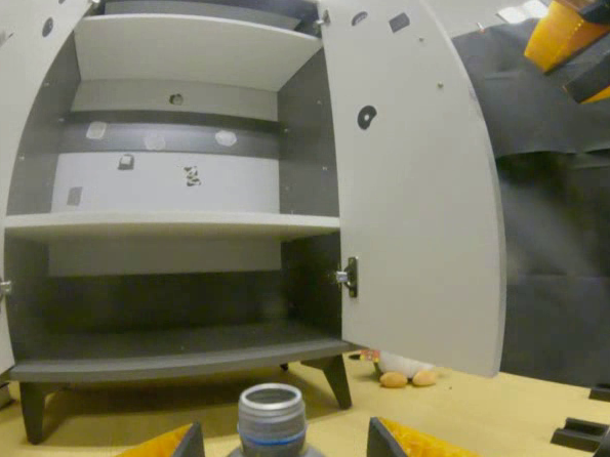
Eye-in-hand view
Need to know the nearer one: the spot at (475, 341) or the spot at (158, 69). It's the spot at (475, 341).
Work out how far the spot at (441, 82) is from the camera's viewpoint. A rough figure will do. It's roughly 0.31 m from the lens.
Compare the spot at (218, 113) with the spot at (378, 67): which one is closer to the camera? The spot at (378, 67).
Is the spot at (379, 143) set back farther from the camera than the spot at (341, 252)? nope
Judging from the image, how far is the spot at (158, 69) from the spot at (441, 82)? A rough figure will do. Approximately 0.59 m.
